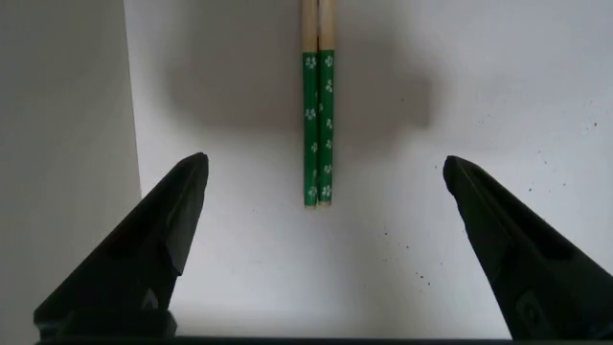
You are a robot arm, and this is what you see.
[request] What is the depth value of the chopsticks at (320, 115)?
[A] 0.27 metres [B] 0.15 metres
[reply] [B] 0.15 metres
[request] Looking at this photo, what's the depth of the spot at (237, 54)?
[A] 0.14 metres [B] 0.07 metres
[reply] [A] 0.14 metres
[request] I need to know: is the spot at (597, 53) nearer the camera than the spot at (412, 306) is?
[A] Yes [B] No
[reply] [A] Yes
